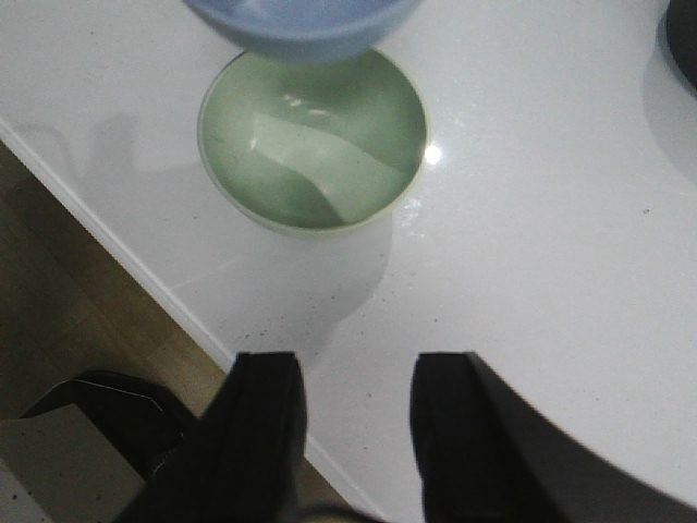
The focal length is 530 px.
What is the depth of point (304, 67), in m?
0.334
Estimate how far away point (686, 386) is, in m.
0.328
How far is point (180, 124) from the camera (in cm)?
37.1
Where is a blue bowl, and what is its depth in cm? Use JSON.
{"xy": [318, 37], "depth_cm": 21.0}
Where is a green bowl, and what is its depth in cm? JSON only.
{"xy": [313, 147], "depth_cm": 35.3}
